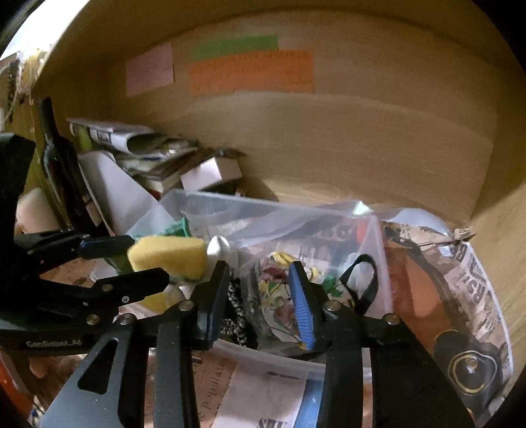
**To widen the gap between the yellow sponge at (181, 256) and the dark bottle at (86, 210) by moving only the yellow sponge, should it be shoved left or right in the image?
[1] left
[2] right**
[2]

**If someone blew on the yellow sponge from the side facing away from the middle of the photo, which way would it drift in the image, left or right?
[1] right
[2] left**
[1]

**Starting at the middle of the photo, does the path to the dark bottle at (86, 210) head towards or away from the right border?
[1] away from
[2] towards**
[1]

